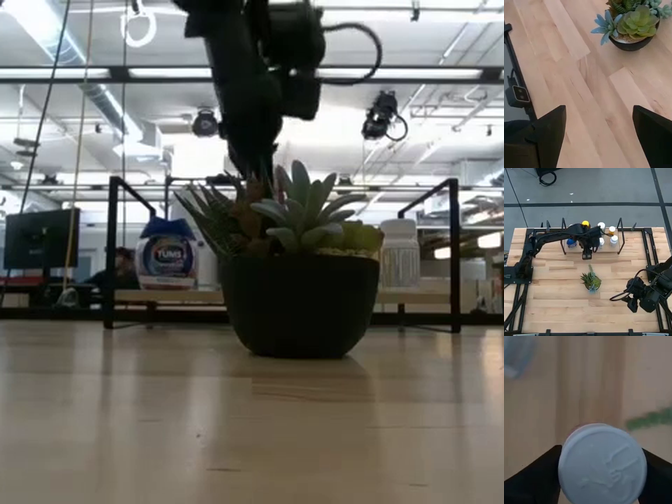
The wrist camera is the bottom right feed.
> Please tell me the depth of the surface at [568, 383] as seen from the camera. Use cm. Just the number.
24.3
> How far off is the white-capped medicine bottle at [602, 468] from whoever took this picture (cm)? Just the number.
8.0
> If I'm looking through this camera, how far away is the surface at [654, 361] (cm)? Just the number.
24.0
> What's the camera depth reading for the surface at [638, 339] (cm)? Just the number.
23.8
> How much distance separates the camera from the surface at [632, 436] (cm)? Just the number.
24.9
